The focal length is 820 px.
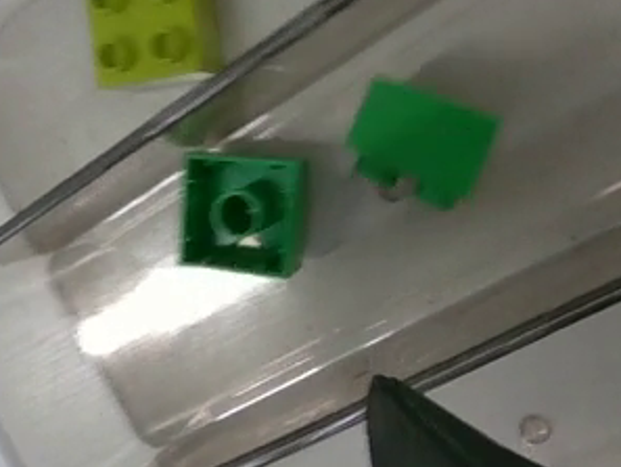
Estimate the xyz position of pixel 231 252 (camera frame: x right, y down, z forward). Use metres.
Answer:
(-0.023, 0.005, 0.230)

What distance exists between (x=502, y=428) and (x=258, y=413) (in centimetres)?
7.2

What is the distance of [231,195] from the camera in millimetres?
223

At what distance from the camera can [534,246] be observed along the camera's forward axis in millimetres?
231

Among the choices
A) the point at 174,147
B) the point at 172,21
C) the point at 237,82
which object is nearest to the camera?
the point at 237,82

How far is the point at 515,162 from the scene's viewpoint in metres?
0.230

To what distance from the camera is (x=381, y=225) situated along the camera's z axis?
0.239 metres

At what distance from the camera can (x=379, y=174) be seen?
0.210 metres

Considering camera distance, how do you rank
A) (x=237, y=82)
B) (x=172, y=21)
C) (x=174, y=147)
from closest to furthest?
(x=237, y=82) → (x=172, y=21) → (x=174, y=147)

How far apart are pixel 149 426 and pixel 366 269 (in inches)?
3.50

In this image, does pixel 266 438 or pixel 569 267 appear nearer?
pixel 569 267

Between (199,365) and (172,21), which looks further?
(199,365)

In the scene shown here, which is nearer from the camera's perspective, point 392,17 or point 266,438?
point 392,17

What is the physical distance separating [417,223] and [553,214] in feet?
0.115

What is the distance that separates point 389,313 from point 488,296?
0.027 metres

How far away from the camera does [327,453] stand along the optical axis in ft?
0.823

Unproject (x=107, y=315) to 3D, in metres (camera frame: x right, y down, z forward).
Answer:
(-0.066, 0.027, 0.261)

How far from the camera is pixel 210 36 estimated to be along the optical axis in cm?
23.3

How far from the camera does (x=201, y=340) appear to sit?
255 millimetres

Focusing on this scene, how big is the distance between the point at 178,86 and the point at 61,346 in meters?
0.091

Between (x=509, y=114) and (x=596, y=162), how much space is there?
1.00 inches

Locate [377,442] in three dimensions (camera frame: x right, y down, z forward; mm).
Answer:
(11, 35, 138)

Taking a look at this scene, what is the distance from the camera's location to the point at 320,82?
23.8cm
